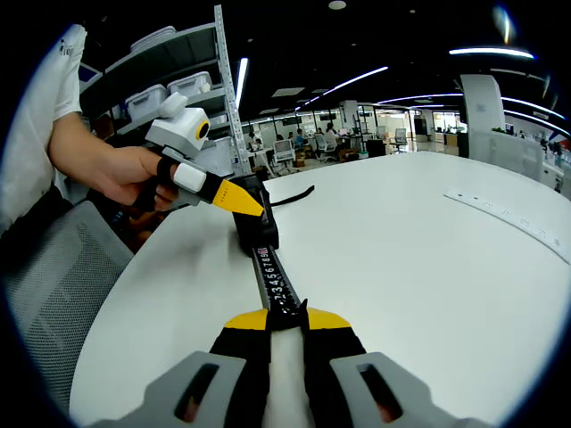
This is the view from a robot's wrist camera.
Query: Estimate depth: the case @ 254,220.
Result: About 0.199 meters.
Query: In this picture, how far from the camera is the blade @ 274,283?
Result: 0.139 meters, roughly.
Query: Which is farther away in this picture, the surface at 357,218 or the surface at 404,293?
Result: The surface at 357,218 is further away.
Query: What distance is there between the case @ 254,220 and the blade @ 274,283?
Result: My estimate is 0.081 meters.
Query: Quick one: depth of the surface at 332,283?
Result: Roughly 0.148 meters from the viewpoint.
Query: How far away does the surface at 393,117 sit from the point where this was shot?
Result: Around 4.923 meters.
